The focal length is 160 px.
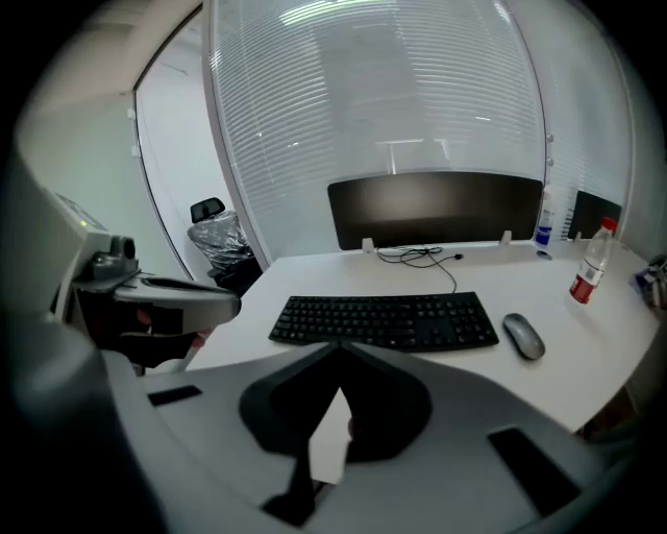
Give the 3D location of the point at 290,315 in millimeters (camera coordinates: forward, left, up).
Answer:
(347, 108, -114)

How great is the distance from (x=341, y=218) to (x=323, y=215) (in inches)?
3.26

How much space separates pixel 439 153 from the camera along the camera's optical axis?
371 millimetres

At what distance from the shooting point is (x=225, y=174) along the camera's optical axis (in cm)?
51.5

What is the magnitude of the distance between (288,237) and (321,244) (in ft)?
0.492

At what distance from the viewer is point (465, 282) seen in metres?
0.336

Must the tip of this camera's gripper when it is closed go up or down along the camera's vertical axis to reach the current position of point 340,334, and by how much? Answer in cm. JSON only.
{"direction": "down", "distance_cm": 7.3}

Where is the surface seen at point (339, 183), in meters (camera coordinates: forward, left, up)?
(0.453, -0.007, 0.257)

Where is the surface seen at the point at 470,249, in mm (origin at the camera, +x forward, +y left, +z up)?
(447, -462, 57)

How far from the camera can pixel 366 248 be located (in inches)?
21.64

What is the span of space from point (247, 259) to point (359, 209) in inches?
54.75

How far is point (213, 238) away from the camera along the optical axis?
121.8cm

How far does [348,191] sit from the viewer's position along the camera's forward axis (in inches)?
18.18

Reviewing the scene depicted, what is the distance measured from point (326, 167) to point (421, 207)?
33.2 cm

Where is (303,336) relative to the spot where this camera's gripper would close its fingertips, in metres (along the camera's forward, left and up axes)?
(0.181, 0.057, -0.083)

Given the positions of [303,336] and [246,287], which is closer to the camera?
[303,336]

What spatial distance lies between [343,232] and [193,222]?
56.34 inches

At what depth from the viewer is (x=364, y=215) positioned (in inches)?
19.44

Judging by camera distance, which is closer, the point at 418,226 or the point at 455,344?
the point at 455,344

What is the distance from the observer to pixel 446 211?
427 mm

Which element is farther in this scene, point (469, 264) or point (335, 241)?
point (335, 241)

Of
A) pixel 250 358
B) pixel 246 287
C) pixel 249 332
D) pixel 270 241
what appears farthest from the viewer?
pixel 246 287

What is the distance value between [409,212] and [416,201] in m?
0.039

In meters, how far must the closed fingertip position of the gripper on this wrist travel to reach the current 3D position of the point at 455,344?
0.241

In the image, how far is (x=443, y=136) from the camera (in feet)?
1.115

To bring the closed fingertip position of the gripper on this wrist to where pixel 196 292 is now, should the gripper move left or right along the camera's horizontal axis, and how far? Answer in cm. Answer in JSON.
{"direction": "left", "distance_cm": 10.4}

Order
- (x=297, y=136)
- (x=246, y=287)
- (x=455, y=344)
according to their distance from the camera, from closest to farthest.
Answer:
(x=455, y=344) → (x=297, y=136) → (x=246, y=287)
